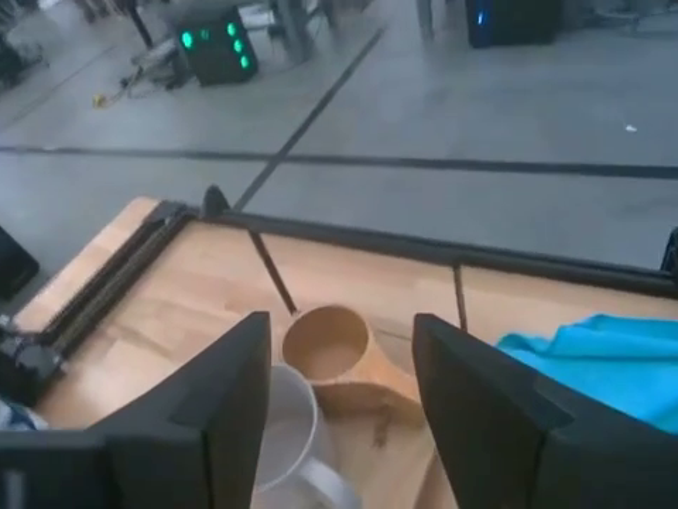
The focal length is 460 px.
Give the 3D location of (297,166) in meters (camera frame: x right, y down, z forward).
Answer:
(-0.216, -0.451, 2.363)

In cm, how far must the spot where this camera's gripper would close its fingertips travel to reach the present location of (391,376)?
27.9

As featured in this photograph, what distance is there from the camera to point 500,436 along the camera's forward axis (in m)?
0.07

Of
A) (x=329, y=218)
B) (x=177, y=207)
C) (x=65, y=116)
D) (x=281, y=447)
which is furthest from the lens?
(x=65, y=116)

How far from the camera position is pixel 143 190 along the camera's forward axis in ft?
8.56

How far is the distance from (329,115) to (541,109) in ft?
3.57

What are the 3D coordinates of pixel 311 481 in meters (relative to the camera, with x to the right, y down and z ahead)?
(-0.020, 0.157, 0.322)

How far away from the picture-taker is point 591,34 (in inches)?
97.59

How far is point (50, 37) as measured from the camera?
500.2 centimetres

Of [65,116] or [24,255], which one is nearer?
[24,255]

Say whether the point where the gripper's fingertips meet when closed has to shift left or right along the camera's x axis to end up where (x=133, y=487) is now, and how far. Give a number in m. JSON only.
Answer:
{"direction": "left", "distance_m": 0.020}

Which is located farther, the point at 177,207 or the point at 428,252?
the point at 177,207

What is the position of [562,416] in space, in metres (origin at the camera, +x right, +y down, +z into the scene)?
(0.030, 0.022, 0.064)

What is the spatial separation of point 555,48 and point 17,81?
547.1 centimetres

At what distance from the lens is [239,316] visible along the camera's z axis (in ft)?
2.01

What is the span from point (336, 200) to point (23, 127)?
11.284 ft

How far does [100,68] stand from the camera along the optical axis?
443.8cm

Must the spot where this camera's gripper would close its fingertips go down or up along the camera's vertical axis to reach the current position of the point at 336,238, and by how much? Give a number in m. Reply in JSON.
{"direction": "up", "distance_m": 0.041}

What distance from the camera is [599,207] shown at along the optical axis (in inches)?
65.29

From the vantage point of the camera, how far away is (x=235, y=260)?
0.69m

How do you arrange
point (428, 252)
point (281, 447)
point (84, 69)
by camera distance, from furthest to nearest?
point (84, 69)
point (428, 252)
point (281, 447)

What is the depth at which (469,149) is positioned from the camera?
2.09m

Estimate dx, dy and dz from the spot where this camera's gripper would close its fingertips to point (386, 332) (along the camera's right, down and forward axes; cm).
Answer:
(5.0, 7.0, 42.2)

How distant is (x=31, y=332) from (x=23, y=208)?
2.71 metres

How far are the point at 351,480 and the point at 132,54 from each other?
5.05 m

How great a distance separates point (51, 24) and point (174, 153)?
12.046 ft

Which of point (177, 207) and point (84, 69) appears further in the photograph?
point (84, 69)
